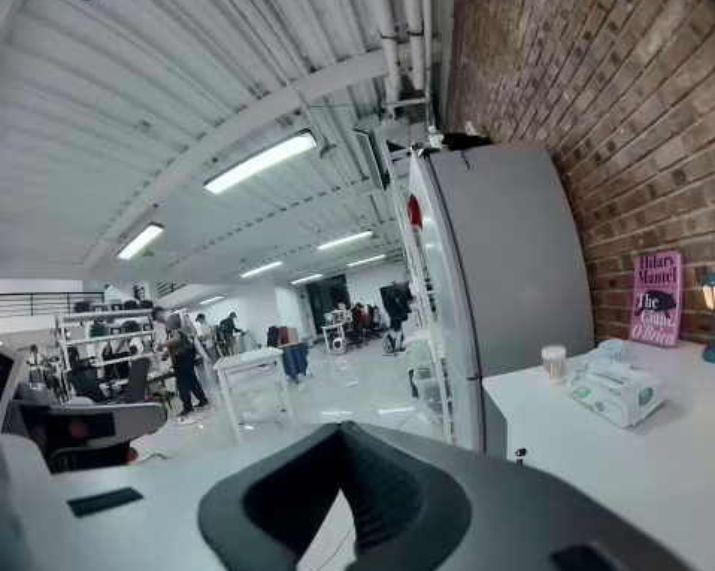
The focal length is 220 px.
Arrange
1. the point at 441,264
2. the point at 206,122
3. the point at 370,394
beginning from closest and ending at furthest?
the point at 441,264
the point at 206,122
the point at 370,394

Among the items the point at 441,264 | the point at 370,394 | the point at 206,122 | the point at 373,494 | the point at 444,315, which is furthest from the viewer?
the point at 370,394

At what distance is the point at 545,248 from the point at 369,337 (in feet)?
12.27

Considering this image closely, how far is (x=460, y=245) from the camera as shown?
0.73 meters

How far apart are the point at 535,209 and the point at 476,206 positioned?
220 mm

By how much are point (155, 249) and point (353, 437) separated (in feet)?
14.88

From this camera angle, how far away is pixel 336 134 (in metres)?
2.28

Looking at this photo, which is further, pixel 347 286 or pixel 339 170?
pixel 347 286

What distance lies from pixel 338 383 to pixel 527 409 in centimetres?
295.1

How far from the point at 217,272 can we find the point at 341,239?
243.8cm

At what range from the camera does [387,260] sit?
4.31 metres

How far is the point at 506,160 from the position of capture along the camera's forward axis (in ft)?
2.34

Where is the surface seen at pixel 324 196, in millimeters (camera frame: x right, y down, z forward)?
(-493, -1398, 3405)

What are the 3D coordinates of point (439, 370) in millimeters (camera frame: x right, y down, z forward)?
(476, 477, 1201)

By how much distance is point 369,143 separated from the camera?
211.4 centimetres

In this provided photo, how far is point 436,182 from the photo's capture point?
0.76m

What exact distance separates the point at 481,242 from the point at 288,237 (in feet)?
12.35

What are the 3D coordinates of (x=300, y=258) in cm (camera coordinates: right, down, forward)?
(-105.6, -51.6, 415.2)

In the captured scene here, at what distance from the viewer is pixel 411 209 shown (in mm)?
982

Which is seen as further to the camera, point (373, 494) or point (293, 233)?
point (293, 233)

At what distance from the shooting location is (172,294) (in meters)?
3.64

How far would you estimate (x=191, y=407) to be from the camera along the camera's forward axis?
2604 millimetres

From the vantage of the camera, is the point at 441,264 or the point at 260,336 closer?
the point at 441,264
